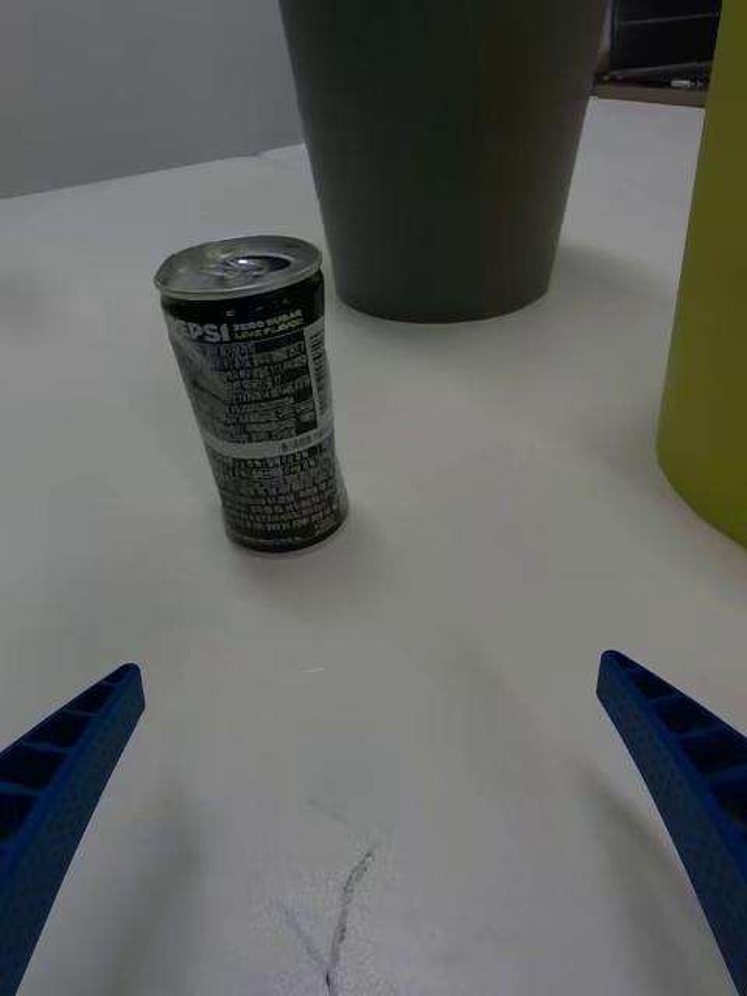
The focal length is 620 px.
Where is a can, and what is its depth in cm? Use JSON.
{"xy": [248, 340], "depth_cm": 17.7}
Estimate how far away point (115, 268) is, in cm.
51.9
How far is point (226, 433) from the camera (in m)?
0.199
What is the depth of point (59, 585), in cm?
21.8
